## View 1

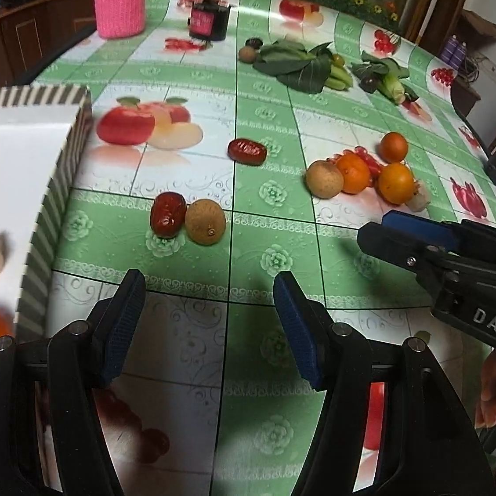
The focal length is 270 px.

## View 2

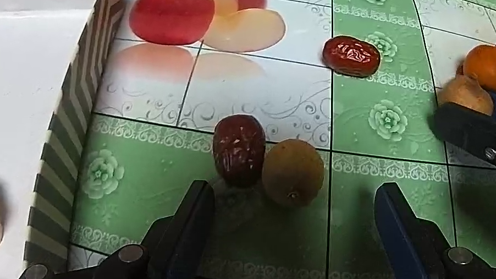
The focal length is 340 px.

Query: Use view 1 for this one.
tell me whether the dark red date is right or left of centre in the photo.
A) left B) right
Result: A)
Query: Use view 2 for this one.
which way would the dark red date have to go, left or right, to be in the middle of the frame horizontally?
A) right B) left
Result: B)
